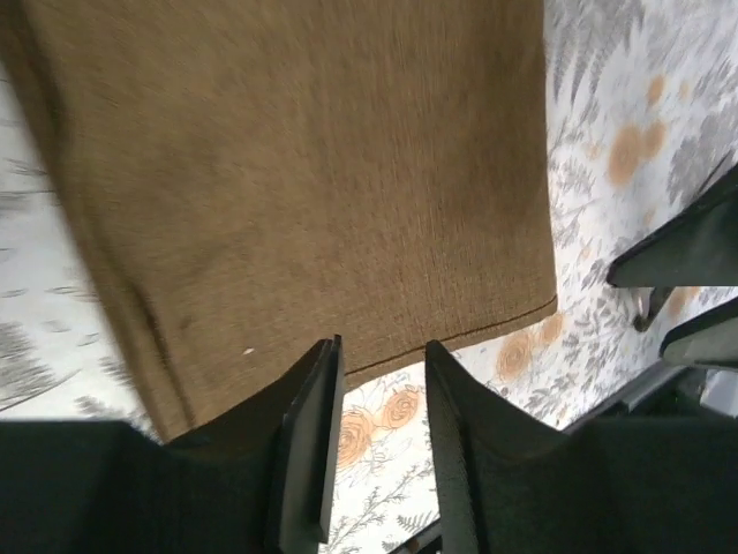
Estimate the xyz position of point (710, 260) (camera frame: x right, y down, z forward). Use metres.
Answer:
(0.156, -0.008, 0.218)

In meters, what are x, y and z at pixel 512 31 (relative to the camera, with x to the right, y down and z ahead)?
(0.075, -0.127, 0.254)

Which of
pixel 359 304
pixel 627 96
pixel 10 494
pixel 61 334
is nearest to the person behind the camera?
pixel 10 494

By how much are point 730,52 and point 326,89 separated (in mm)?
404

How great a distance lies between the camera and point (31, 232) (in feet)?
0.560

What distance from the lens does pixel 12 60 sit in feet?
0.509

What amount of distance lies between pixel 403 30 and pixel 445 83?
0.113 ft

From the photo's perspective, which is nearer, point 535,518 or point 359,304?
point 535,518

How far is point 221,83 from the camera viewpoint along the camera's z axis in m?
0.191

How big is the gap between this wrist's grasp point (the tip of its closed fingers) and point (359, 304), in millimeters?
109

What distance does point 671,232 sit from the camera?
0.210 meters

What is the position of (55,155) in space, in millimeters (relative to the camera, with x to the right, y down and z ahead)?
(-104, -40, 168)

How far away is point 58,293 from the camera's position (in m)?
0.181

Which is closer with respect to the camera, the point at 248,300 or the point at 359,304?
the point at 248,300

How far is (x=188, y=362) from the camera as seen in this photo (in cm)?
21.5

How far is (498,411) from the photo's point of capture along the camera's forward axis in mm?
87

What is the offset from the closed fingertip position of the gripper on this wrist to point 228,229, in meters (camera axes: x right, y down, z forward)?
(-0.061, -0.040, 0.059)

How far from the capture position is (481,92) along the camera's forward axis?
0.257m

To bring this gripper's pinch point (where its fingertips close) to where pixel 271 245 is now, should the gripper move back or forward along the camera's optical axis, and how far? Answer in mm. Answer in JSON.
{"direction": "forward", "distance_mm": 72}

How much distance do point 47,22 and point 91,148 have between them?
3.9 centimetres

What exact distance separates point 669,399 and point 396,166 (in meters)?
0.477

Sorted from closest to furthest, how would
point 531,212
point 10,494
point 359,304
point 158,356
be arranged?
point 10,494, point 158,356, point 359,304, point 531,212

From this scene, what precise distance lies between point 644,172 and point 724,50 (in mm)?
138

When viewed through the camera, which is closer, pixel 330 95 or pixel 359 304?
pixel 330 95

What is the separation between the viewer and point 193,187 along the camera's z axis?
0.640 ft

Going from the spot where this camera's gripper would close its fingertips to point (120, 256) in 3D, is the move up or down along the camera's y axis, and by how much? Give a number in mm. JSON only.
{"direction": "up", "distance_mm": 28}
